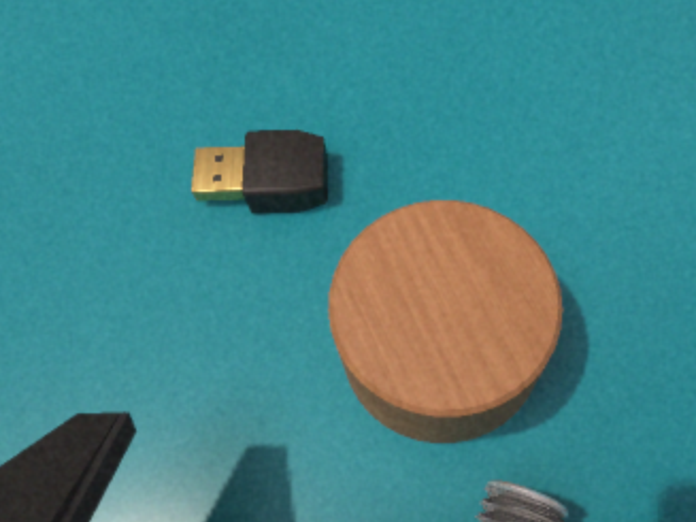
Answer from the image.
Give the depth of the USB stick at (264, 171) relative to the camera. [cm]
Approx. 16.0 cm.
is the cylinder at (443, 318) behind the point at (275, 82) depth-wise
Nope.
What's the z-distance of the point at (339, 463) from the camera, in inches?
Approx. 5.5 in.
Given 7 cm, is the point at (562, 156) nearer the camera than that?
Nope.
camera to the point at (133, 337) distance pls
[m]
Approx. 0.156 m.
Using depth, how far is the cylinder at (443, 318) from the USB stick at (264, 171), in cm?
Approx. 5.9 cm.
